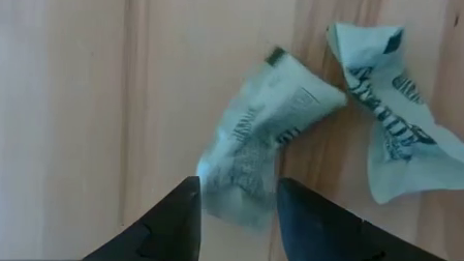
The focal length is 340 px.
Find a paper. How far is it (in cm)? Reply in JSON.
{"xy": [421, 161], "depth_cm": 9.7}
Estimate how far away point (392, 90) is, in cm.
9.7
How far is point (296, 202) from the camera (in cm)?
8.8
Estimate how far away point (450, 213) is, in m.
0.105
